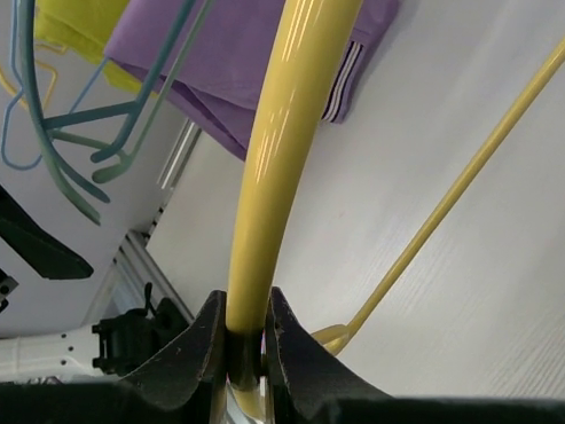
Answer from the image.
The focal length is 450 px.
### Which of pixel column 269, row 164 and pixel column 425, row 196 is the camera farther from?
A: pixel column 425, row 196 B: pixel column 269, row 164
A

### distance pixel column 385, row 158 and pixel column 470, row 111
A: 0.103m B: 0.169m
A

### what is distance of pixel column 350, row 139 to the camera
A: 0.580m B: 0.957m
A

